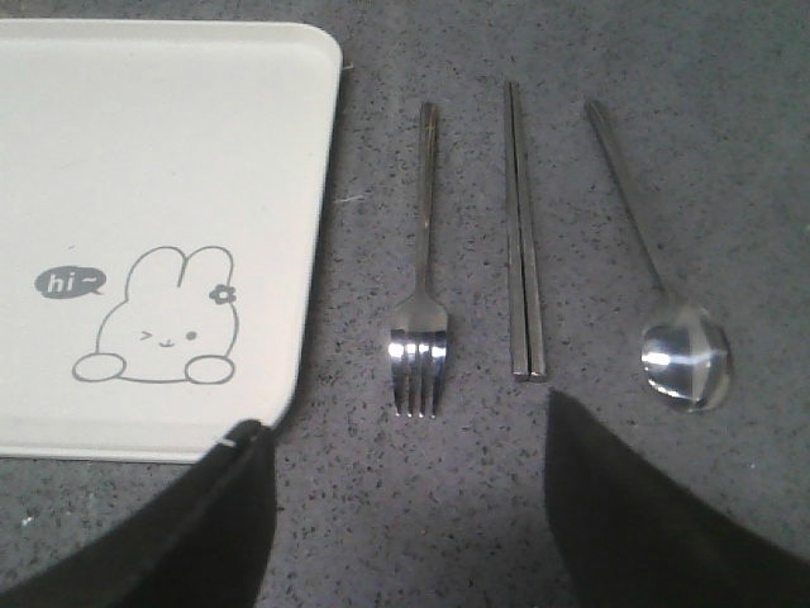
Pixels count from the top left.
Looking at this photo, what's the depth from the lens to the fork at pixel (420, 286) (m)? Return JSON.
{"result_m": 0.28}
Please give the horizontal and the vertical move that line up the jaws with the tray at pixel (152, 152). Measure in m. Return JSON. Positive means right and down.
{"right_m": -0.14, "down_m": -0.02}
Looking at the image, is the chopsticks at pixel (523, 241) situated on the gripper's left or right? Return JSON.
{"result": "right"}
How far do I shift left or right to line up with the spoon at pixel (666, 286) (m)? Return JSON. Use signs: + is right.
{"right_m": 0.11}
